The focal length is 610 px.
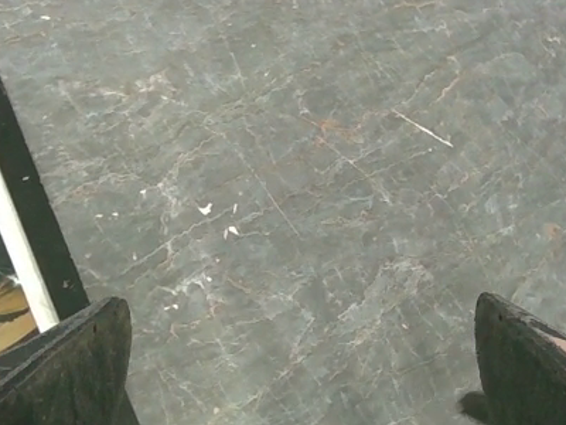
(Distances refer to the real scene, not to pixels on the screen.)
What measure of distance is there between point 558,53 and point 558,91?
0.053 metres

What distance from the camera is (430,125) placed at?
1.867 feet

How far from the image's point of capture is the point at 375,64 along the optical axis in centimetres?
56.6

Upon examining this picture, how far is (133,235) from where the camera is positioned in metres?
0.422

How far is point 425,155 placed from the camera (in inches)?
21.86

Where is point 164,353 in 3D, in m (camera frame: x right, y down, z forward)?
(-0.078, 0.093, 0.404)

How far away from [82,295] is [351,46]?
326 mm

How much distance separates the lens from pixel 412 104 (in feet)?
1.867

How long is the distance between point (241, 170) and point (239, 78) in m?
0.081

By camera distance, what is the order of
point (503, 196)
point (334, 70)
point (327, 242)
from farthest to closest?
point (503, 196) > point (334, 70) > point (327, 242)

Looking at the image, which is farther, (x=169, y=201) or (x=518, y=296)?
(x=518, y=296)

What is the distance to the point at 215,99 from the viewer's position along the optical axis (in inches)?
19.05

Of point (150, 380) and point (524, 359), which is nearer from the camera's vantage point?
point (524, 359)

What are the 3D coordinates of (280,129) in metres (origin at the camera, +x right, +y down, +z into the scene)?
(-0.001, -0.067, 0.499)

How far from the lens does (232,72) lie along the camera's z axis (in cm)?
49.9

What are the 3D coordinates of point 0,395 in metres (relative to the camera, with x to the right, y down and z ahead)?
(-0.041, 0.026, 0.088)

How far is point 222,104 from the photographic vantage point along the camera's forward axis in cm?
48.6

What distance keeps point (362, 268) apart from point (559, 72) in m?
0.372

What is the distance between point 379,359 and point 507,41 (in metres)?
0.392

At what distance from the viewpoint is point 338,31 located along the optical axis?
560 millimetres

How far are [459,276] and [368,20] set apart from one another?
254mm

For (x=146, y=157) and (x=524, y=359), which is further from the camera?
(x=146, y=157)

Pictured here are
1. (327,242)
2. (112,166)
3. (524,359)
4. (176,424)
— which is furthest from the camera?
(327,242)
